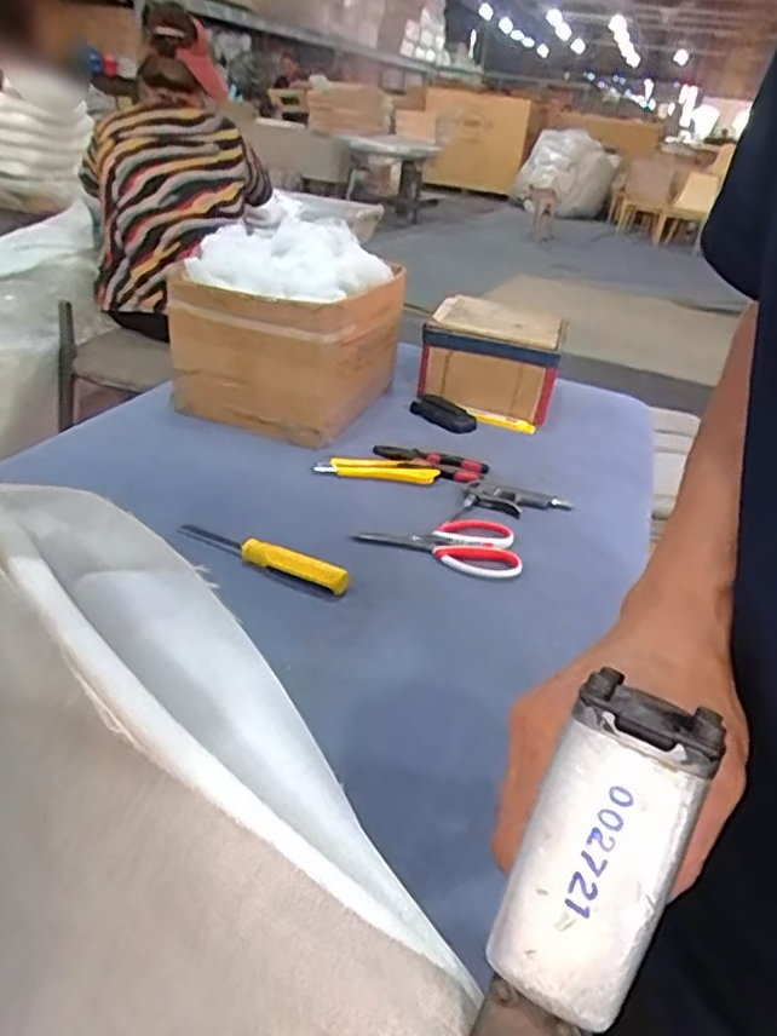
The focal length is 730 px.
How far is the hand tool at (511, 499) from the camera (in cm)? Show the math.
Opposite edges: (464, 492), (572, 509)
Physical span across the line of sight ≈ 13.8 cm
Apparent span = sqrt((572 - 464)^2 + (509 - 492)^2) = 109 px
Depth = focal length * physical span / apparent span = 730 * 13.8 / 109 = 92.4 cm
